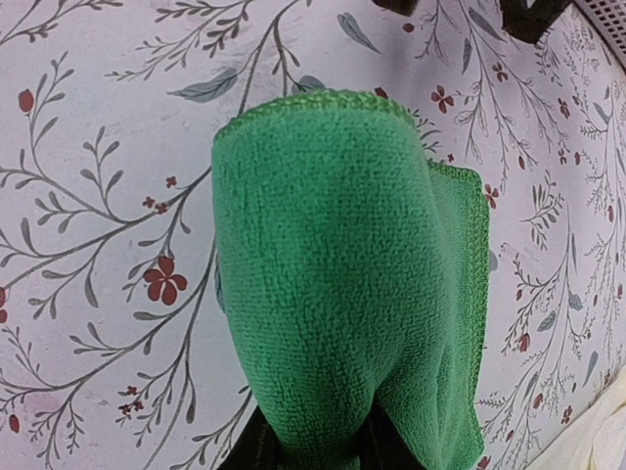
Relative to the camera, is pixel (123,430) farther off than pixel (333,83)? nope
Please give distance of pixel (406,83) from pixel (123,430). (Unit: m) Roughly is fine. 0.19 meters
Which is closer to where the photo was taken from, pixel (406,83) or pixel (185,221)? pixel (185,221)
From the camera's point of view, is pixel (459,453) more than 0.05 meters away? yep
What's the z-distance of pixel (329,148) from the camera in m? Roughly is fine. 0.07 meters
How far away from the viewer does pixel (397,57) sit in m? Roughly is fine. 0.14 meters
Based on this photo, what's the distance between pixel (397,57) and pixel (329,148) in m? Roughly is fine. 0.10 meters
